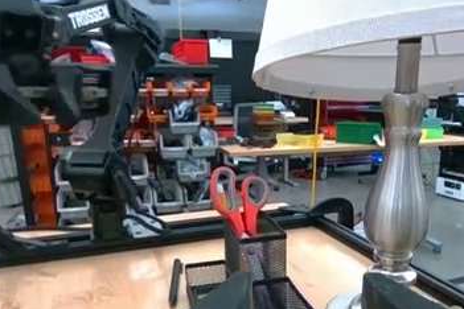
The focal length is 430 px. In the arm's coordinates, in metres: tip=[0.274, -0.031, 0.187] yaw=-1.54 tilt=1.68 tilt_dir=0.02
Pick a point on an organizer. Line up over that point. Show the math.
Organizer: at (270, 305)
Going straight down, the gripper lands: below the image
Error right in the image ~ -0.008 m
Error up in the image ~ 0.332 m
Image right, in the arm's axes = (cos(yaw), sin(yaw)) = (cos(-1.54), sin(-1.54)) = (0.031, -1.000)
Image up, in the arm's axes = (-sin(yaw), cos(yaw)) = (1.000, 0.031)
Move = error right * image right + error up * image up = -0.008 * (0.031, -1.000) + 0.332 * (1.000, 0.031) = (0.332, 0.018) m
Goal = tip + move = (0.274, -0.031) + (0.332, 0.018) = (0.606, -0.013) m
Length of the move = sqrt(0.332**2 + 0.018**2) = 0.332 m
Lined up before moving (within 0.02 m)? 0.332 >= 0.02, so no
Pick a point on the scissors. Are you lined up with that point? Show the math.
Scissors: at (250, 218)
Going straight down, the gripper lands: below the image
Error right in the image ~ -0.030 m
Error up in the image ~ 0.401 m
Image right, in the arm's axes = (cos(yaw), sin(yaw)) = (cos(-1.54), sin(-1.54)) = (0.031, -1.000)
Image up, in the arm's axes = (-sin(yaw), cos(yaw)) = (1.000, 0.031)
Move = error right * image right + error up * image up = -0.030 * (0.031, -1.000) + 0.401 * (1.000, 0.031) = (0.400, 0.042) m
Goal = tip + move = (0.274, -0.031) + (0.400, 0.042) = (0.674, 0.011) m
Length of the move = sqrt(0.400**2 + 0.042**2) = 0.402 m
Lined up (within 0.02 m)? 0.402 >= 0.02, so no
